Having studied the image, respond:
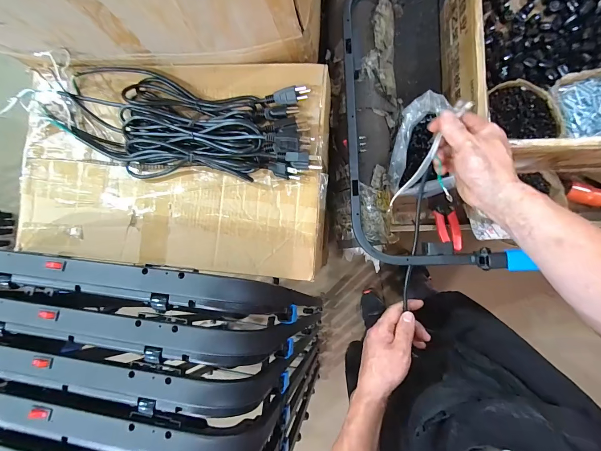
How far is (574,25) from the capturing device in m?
0.612

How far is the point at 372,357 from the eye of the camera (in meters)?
0.454

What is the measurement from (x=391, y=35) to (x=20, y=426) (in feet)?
2.712

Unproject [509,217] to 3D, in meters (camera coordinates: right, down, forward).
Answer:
(0.262, -0.010, 0.370)

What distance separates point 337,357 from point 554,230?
116.4cm

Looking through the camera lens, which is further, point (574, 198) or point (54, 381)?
point (574, 198)

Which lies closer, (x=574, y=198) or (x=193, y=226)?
(x=193, y=226)

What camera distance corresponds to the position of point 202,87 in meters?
0.499

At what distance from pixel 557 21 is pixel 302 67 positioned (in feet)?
1.961

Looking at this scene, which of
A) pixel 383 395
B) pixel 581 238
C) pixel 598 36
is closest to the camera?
pixel 581 238

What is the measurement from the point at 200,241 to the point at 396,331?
1.154ft

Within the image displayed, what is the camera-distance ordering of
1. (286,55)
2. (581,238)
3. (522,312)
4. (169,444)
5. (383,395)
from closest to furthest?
(581,238) → (169,444) → (383,395) → (286,55) → (522,312)

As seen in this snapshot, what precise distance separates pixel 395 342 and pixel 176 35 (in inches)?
22.03

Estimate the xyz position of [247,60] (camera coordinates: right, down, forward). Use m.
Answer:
(-0.086, -0.267, 0.479)

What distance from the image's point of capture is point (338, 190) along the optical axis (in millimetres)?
540

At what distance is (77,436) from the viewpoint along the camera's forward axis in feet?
1.260

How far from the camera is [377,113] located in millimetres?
524

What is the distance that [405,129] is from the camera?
53.3 centimetres

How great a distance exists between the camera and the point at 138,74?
504 millimetres

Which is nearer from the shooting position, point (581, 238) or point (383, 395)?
point (581, 238)

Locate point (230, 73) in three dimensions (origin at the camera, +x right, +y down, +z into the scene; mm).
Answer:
(-117, -254, 493)

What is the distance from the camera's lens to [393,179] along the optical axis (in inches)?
21.77

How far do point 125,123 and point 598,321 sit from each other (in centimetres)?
67.7
